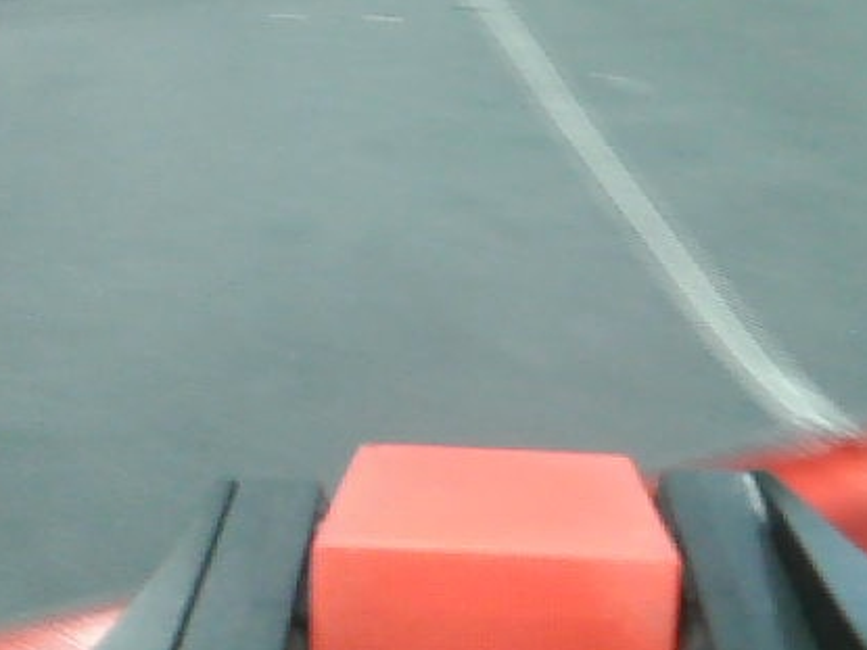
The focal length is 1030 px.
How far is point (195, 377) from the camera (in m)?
0.545
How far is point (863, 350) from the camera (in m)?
0.555
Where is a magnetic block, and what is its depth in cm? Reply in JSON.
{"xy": [494, 588], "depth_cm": 8.9}
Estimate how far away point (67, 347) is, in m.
0.567
